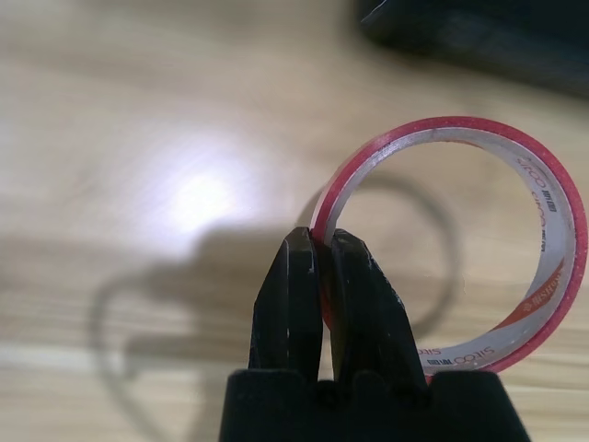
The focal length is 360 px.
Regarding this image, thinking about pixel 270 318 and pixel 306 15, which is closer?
pixel 270 318

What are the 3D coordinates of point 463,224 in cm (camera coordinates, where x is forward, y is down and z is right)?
(17.7, 0.1, 8.6)

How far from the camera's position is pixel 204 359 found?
0.486 ft

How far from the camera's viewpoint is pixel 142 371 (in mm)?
144

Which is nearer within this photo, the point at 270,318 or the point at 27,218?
the point at 270,318

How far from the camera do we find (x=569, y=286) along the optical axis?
0.412ft

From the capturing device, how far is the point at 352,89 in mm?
174

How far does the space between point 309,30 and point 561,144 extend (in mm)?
143

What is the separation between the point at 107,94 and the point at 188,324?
102 mm

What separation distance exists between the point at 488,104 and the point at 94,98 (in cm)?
18.5

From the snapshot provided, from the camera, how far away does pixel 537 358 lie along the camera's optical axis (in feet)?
0.572

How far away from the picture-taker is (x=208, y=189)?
156 mm

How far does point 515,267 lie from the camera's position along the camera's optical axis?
179 millimetres

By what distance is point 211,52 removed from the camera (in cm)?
16.4

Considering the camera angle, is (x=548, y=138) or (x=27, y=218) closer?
(x=27, y=218)

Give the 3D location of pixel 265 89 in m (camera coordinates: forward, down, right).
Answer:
(0.167, -0.061, -0.010)
